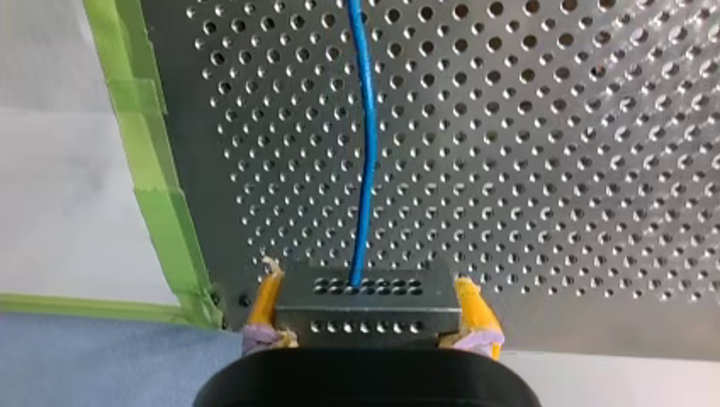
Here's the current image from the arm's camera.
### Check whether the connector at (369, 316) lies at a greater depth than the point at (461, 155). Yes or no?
no

